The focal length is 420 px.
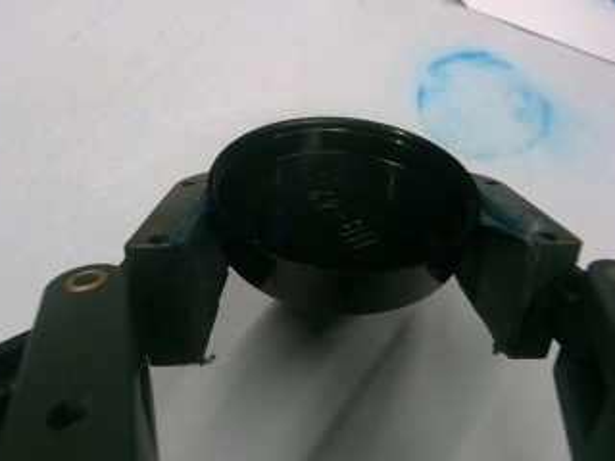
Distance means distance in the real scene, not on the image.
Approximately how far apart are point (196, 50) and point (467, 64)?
0.107 m

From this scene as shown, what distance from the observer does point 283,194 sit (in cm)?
9.3

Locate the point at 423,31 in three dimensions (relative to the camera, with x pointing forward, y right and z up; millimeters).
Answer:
(165, 46, 79)

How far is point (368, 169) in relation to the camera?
0.093 m

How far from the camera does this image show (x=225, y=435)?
108mm

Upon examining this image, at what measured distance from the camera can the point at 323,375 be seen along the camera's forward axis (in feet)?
0.368

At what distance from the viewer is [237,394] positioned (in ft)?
0.367

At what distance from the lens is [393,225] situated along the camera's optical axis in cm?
8.9

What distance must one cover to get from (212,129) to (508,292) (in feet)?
0.384

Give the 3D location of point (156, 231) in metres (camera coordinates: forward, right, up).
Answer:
(0.067, -0.024, 0.000)

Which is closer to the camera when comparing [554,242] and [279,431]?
[554,242]

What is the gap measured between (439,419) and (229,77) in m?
0.137

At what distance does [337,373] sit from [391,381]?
0.014 metres

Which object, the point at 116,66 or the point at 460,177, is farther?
the point at 116,66

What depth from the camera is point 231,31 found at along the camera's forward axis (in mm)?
173

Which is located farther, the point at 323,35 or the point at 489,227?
the point at 323,35

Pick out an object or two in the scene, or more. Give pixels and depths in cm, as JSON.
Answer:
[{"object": "black round cap", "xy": [341, 212], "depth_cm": 9.1}]

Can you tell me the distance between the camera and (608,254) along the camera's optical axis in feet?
0.394
